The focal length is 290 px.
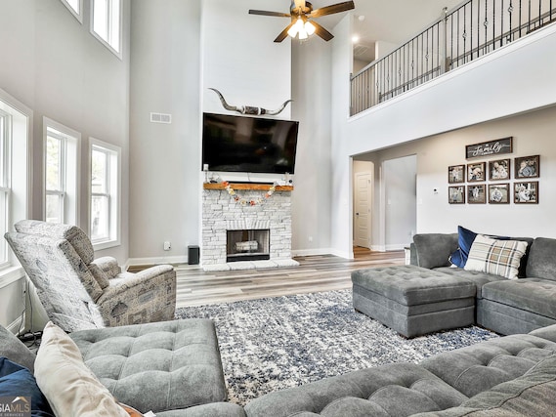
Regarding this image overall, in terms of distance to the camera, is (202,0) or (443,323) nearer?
(443,323)

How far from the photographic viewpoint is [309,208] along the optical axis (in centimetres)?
681

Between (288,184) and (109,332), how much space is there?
4646 millimetres

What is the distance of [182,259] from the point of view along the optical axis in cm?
580

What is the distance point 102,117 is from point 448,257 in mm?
5155

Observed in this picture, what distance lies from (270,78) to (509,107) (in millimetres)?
4051

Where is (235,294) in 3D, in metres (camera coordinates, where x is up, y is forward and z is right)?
(-1.14, 3.86, -0.57)

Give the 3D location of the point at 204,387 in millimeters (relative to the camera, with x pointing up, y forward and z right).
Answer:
(-687, 1122, -281)

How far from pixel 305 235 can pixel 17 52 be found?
18.1ft

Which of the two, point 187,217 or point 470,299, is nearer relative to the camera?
point 470,299

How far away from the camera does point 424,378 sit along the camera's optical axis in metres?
1.20

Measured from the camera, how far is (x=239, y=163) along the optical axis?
5.66 metres

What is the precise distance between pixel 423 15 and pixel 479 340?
6646 mm

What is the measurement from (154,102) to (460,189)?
589cm

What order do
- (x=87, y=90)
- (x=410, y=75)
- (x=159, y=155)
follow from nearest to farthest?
(x=87, y=90) < (x=159, y=155) < (x=410, y=75)

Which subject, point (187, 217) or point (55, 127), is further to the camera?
point (187, 217)

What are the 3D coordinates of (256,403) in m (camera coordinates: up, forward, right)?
(-0.70, 1.04, -0.08)

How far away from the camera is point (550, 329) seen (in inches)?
64.0

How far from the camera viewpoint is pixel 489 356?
1.36 meters

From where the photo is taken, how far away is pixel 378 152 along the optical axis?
288 inches

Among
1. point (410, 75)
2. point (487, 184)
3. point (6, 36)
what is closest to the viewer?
point (6, 36)

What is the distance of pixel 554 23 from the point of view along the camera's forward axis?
9.10ft

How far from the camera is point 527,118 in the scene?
4186 mm
